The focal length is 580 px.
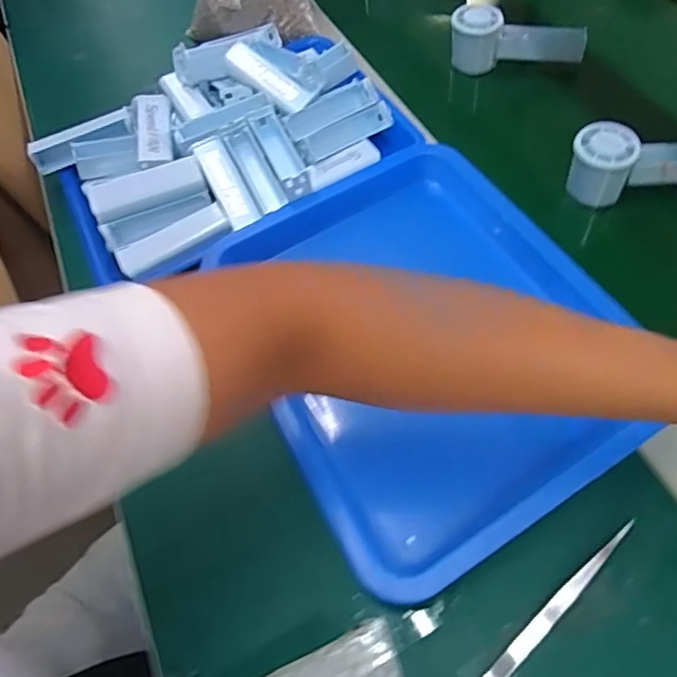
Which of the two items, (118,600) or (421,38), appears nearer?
(118,600)

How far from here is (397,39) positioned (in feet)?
2.628

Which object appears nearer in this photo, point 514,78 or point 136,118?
point 136,118

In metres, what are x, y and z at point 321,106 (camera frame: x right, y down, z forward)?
(-0.017, -0.235, 0.563)

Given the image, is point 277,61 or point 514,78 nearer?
point 277,61

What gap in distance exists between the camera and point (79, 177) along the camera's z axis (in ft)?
1.921

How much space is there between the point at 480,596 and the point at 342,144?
0.406 m

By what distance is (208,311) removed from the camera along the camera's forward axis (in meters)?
0.287

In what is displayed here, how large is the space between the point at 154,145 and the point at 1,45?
15.86 inches

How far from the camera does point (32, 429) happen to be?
0.204 metres

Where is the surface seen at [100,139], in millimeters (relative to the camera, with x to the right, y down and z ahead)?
(-240, -205, 592)

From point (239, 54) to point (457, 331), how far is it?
432 millimetres

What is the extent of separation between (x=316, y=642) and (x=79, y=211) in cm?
45.9

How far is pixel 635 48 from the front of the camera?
77.2 cm

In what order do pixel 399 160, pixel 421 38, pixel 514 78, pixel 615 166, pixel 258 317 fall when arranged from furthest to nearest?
pixel 421 38, pixel 514 78, pixel 399 160, pixel 615 166, pixel 258 317

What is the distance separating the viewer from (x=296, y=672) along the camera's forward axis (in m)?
0.379

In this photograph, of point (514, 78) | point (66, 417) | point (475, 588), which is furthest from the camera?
point (514, 78)

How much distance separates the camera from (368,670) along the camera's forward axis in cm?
37.2

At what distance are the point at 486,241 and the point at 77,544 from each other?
48.9cm

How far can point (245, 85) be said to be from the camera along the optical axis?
1.886 ft

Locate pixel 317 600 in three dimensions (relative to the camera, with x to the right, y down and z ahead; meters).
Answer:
(-0.012, 0.168, 0.398)

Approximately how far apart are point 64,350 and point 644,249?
906 mm

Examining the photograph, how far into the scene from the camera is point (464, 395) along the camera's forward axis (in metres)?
0.314
